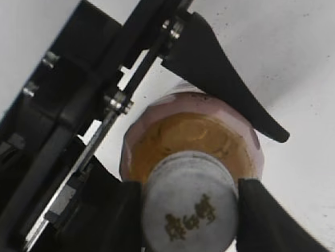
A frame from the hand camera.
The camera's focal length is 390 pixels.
Q1. Not the pixel distance, the real one: how far is the spot at pixel (289,64) from the cap at (189,217)?
a) 23.4 cm
b) 10.8 cm
A1. a

Q2. I want the one farther from the camera, the cap at (189,217) or the spot at pixel (289,64).
a) the cap at (189,217)
b) the spot at pixel (289,64)
A2. b

Q3. Need depth of the spot at pixel (302,67) from the camera.
a) 30.8 cm
b) 204.1 cm
c) 57.9 cm
d) 108.7 cm
A3. a

Q4. Tell me how far it is between the spot at pixel (213,219) and the spot at pixel (223,22).
a) 35.7 cm
b) 23.1 cm
A4. b

Q5. How far from the camera would you say the spot at pixel (197,171) is?
a) 10.7 cm
b) 5.1 cm
c) 1.2 cm
d) 2.5 cm
A5. a

Q6. In this picture, how far from the camera is the spot at pixel (299,108)?
a) 31.3 cm
b) 57.8 cm
c) 106.8 cm
A6. a

Q7. how much deeper in the frame is the spot at pixel (223,22) than the spot at pixel (172,176)
a) 20.1 cm
b) 115.4 cm
c) 64.5 cm
d) 36.0 cm
A7. a

